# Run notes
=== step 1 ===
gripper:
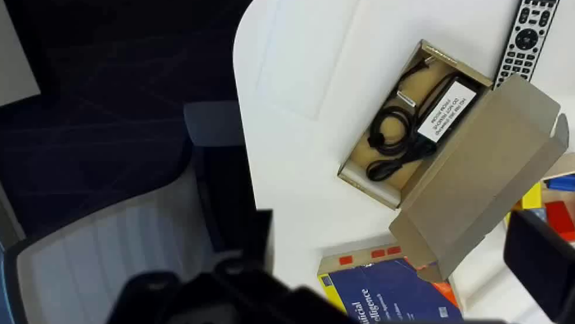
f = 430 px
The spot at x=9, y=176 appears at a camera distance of two hundred eleven centimetres.
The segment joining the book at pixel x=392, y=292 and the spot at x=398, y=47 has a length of forty-six centimetres.
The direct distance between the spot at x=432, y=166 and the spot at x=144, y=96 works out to one hundred thirty-four centimetres.
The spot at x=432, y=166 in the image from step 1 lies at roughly seventy centimetres from the camera.
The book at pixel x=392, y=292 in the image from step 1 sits eighty-two centimetres from the camera.
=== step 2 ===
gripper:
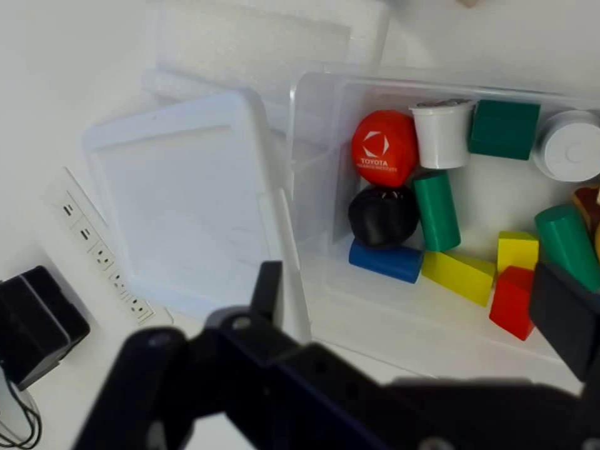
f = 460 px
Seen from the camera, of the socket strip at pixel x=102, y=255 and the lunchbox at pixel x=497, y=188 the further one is the socket strip.
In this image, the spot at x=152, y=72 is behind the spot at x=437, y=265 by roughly nine centimetres.
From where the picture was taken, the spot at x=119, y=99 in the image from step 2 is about fifty-two centimetres away.
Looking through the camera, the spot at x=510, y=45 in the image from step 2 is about thirty-three centimetres away.
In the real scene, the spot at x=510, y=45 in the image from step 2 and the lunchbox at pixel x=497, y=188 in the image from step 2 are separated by eleven centimetres, point to point.
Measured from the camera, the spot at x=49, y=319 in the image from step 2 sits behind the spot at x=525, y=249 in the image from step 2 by thirty-one centimetres.
